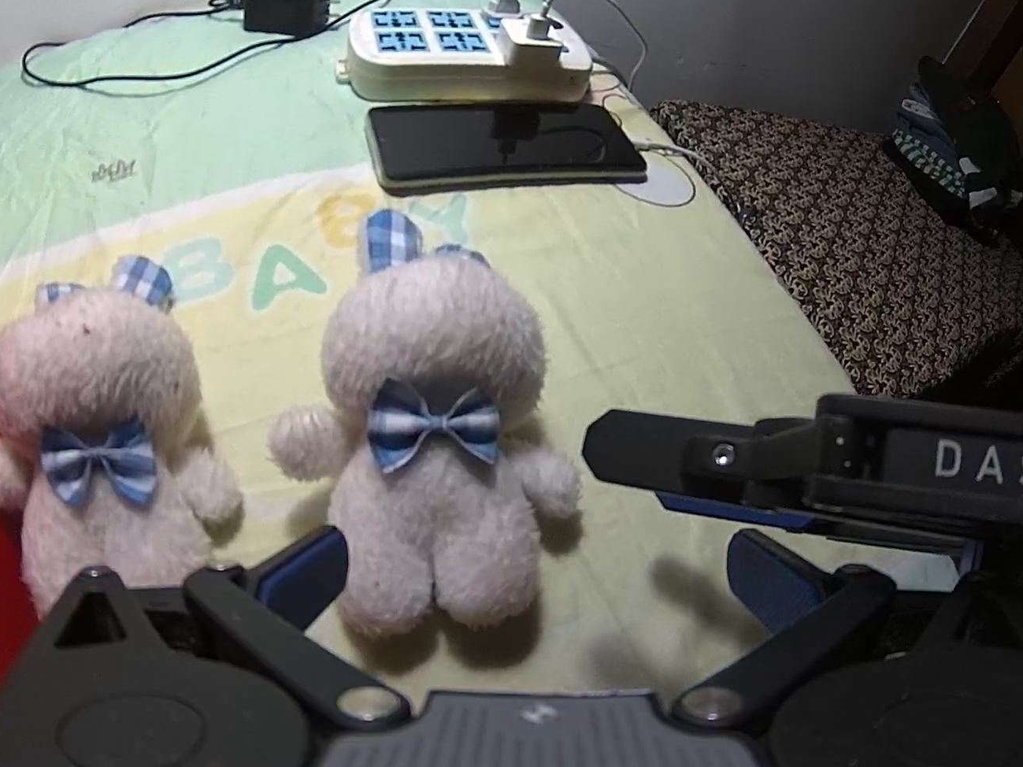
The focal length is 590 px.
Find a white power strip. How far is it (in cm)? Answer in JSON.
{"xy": [400, 52], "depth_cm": 31.9}
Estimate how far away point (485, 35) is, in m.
0.354
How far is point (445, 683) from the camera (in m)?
0.178
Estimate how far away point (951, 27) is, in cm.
74.7
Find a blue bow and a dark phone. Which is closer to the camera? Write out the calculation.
Blue bow: pixel (400, 418), depth ≈ 17.1 cm
Dark phone: pixel (422, 145), depth ≈ 30.6 cm
Depths: 17.1 < 30.6
Closer to the camera: blue bow
